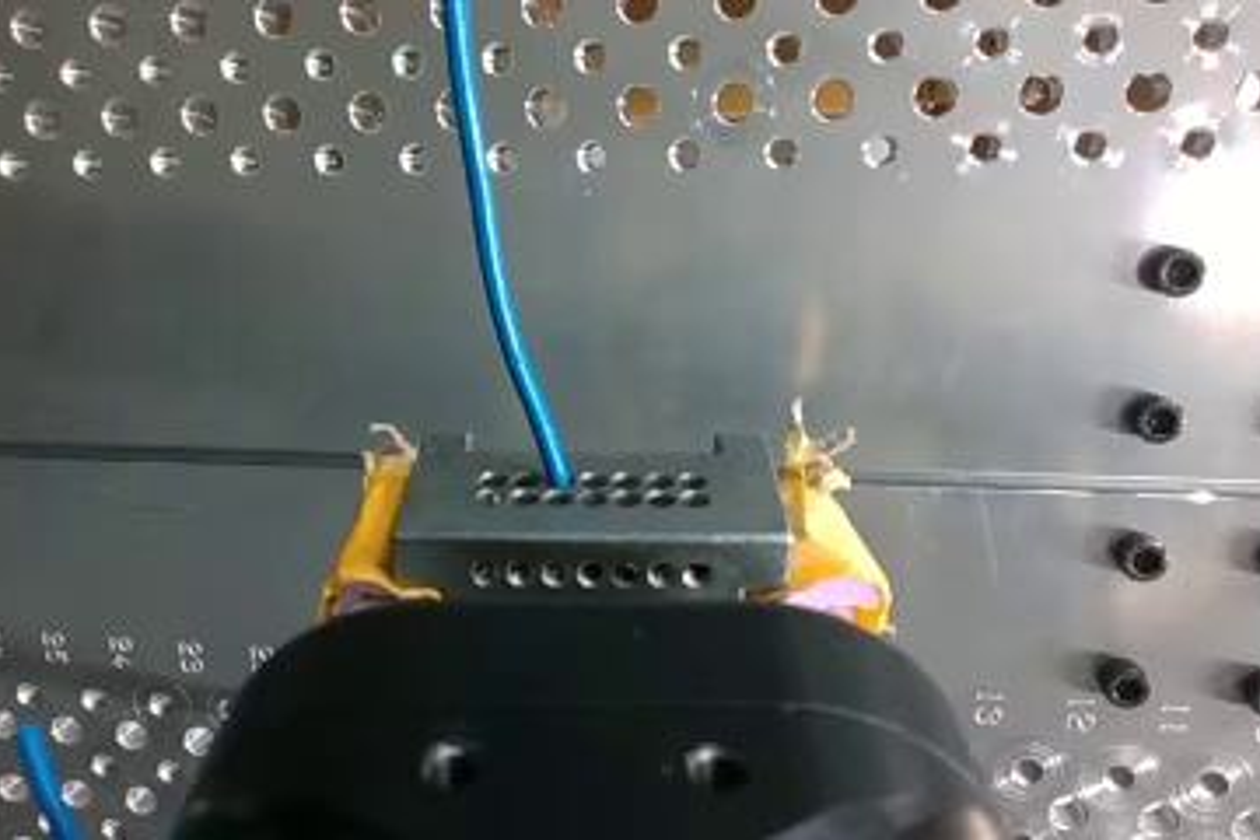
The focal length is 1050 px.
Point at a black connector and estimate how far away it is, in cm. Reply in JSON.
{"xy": [1170, 271], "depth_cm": 20.9}
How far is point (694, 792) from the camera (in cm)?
7.1
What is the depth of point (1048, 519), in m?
0.228
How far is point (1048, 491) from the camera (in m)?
0.226
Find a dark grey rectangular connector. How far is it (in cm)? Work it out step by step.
Location: (666, 526)
Endpoints: (400, 521), (781, 517)
Apparent span = sqrt((781 - 400)**2 + (521 - 517)**2) = 381 px
True span ~ 4.4 cm
Depth = focal length * true span / apparent span = 1050 * 4.4 / 381 = 12.1 cm
